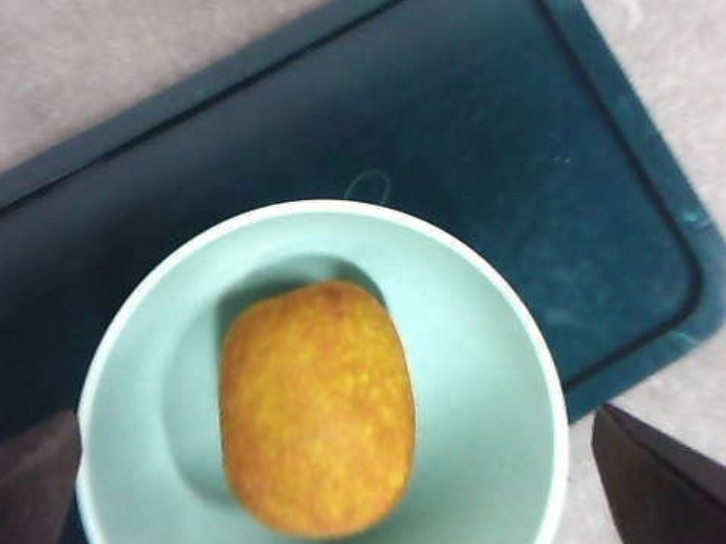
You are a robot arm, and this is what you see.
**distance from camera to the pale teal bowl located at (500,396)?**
about 19.7 centimetres

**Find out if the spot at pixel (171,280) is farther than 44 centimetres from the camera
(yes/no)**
no

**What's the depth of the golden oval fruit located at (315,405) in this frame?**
about 18.9 centimetres

